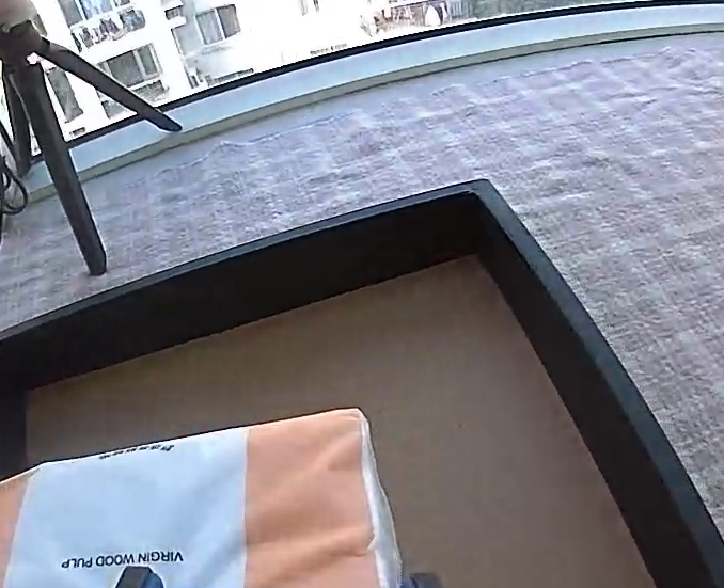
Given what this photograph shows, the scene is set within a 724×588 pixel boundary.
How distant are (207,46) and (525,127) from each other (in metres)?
0.279

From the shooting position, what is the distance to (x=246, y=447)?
0.134m

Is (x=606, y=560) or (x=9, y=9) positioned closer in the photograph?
(x=606, y=560)

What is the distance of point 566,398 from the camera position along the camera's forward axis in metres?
0.315

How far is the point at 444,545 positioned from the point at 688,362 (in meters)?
0.173

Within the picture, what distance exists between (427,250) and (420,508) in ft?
0.531

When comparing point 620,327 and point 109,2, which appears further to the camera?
point 109,2

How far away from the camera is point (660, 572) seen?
0.793 feet

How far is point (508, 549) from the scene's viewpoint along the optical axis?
0.881 feet

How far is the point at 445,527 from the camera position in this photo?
280 millimetres

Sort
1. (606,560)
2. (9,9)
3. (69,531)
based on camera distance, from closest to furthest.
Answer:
1. (69,531)
2. (606,560)
3. (9,9)

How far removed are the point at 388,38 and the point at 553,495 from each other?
458 millimetres

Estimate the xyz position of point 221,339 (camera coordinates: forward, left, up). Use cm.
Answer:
(37.9, 8.2, -2.6)

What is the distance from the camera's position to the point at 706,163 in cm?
45.6

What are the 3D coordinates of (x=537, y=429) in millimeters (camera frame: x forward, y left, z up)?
(311, -87, -64)

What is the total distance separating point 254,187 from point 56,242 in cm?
16.5

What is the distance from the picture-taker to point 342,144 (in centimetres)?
51.6

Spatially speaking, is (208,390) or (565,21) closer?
(208,390)

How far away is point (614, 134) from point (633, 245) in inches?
5.33

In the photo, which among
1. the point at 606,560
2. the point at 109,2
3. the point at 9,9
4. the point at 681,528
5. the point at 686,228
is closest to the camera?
the point at 681,528

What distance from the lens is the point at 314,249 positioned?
373mm

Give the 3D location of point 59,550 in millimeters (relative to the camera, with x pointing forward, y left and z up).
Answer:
(120, 63, -53)

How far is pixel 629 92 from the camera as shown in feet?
1.760
